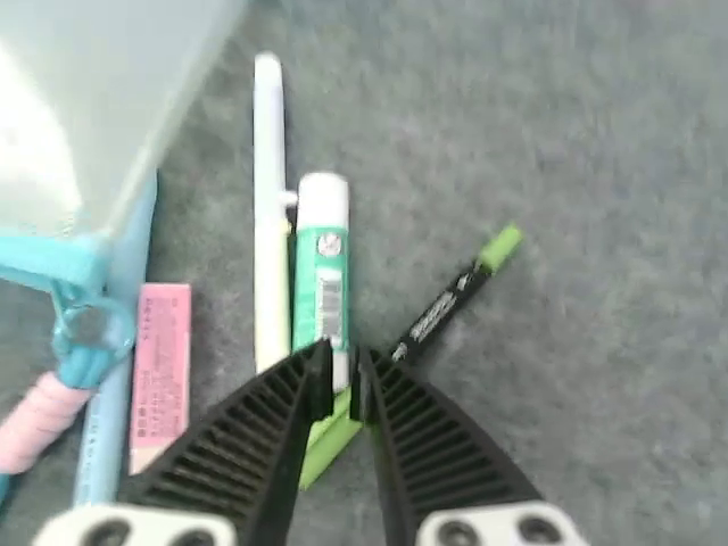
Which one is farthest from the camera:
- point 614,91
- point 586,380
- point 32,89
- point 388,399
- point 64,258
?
point 614,91

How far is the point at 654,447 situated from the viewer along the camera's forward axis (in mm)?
223

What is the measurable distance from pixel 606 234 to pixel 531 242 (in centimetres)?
4.3

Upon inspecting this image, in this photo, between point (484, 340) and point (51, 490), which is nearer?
point (51, 490)

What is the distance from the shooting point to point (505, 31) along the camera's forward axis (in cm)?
27.3

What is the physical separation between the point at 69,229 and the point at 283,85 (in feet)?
0.34

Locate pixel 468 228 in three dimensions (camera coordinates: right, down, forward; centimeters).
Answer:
(4.1, -2.0, 22.7)

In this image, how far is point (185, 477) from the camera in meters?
0.08

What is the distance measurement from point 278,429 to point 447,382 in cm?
11.4

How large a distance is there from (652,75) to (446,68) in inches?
5.09

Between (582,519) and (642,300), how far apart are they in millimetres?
103

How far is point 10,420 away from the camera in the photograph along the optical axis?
15.3cm

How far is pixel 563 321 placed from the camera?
0.23m

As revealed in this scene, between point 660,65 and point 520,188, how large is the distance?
0.14m

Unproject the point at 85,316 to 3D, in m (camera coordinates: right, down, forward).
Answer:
(-0.089, 0.013, 0.159)

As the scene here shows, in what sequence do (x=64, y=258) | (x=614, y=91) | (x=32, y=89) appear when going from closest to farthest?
1. (x=64, y=258)
2. (x=32, y=89)
3. (x=614, y=91)

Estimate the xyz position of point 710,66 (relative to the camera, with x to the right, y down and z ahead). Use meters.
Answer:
(0.203, -0.125, 0.310)

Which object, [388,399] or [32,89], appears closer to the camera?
[388,399]

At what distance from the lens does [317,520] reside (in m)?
0.18

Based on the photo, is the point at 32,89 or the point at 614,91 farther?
the point at 614,91

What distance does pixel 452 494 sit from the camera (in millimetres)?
82

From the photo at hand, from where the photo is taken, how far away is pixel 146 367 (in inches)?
6.41

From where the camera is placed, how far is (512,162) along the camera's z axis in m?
0.24
